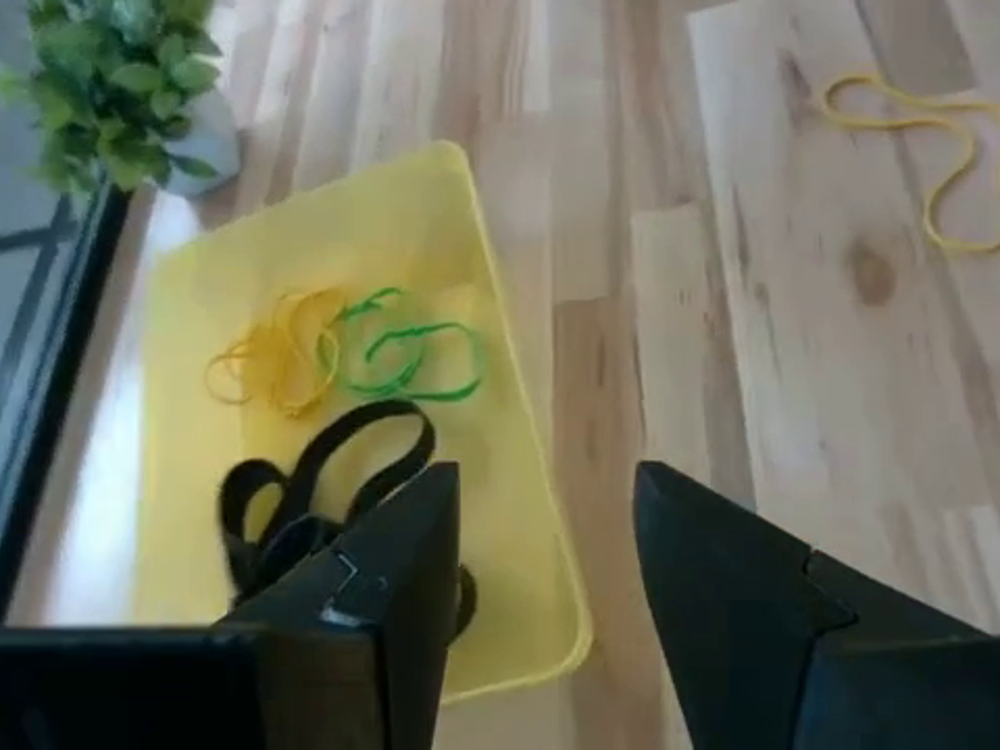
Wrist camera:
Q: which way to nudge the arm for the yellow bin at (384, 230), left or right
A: left
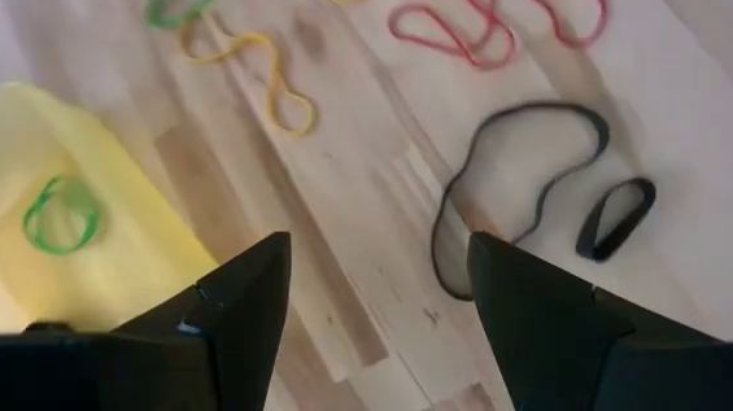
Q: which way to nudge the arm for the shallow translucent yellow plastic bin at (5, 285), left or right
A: left
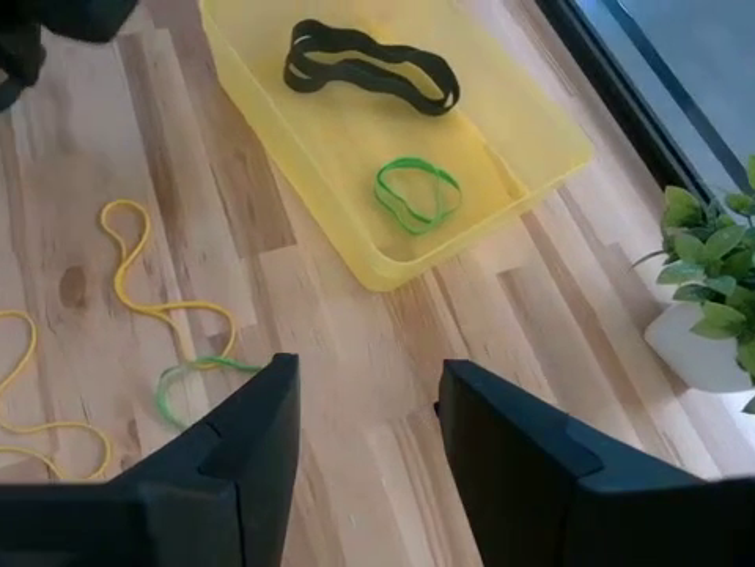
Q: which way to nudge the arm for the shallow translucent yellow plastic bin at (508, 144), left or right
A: right
